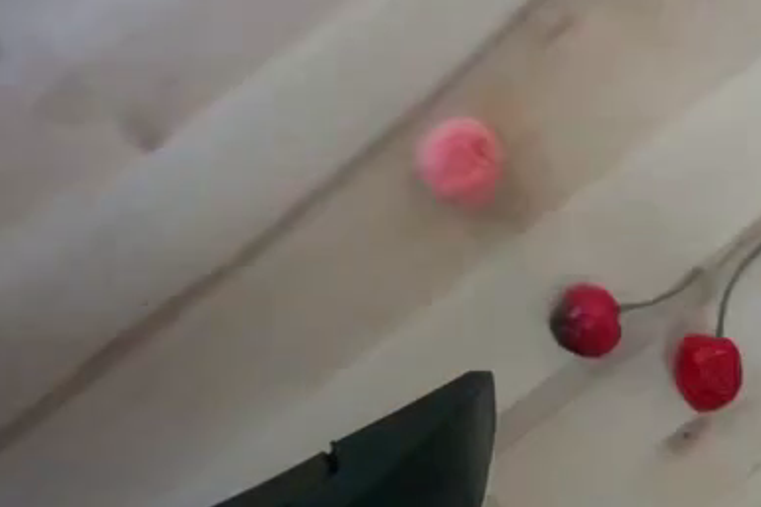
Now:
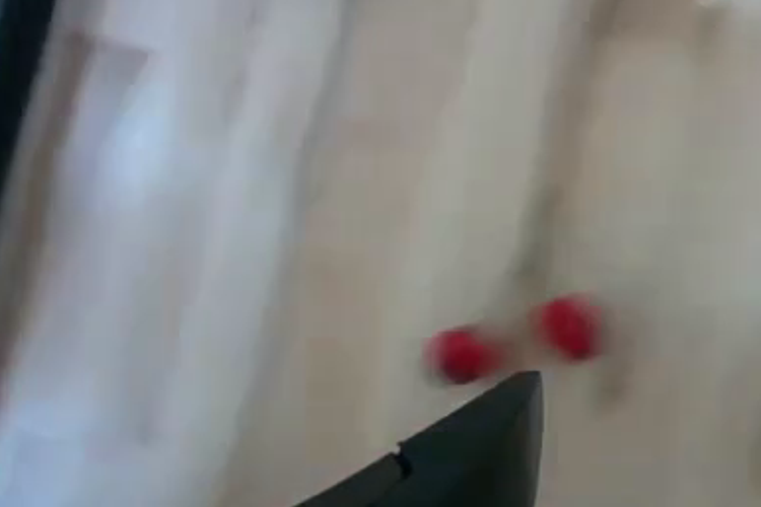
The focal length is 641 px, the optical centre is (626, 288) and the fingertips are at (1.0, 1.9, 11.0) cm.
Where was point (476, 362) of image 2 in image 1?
[598, 340]
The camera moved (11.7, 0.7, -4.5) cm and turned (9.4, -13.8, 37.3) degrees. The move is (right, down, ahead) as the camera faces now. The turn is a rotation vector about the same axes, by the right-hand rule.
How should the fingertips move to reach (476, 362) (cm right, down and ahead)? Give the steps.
In image 1: (598, 340)
Lens distortion: small
Corrected for the turn = (598, 340) rotated by (-9.4, 13.8, -37.3) degrees = (819, 400)
Disparity in x = 819 − 476 = 343 px
Pixels from centre = 819 − 626 = 193 px
Depth = (focal length × move right − pixels from centre × move ahead) ÷ disparity = (641 × 11.7 − 193 × (-4.5)) ÷ 343 = (7499.7 − (-868.5)) ÷ 343 = 8368.2 ÷ 343 = 24.4 cm
Right of the camera = (x − centre x) × depth ÷ focal length = (476 − 626) × 24.4 ÷ 641 = -5.7 cm
Down from the camera = (y − centre y) × depth ÷ focal length = (362 − 288) × 24.4 ÷ 641 = 2.8 cm
From the fingertips = (right, down, depth) − fingertips = (-5.7, 2.8, 24.4) − (1.0, 1.9, 11.0) = (-6.7, 0.9, 13.4) cm
Between the fingers? no
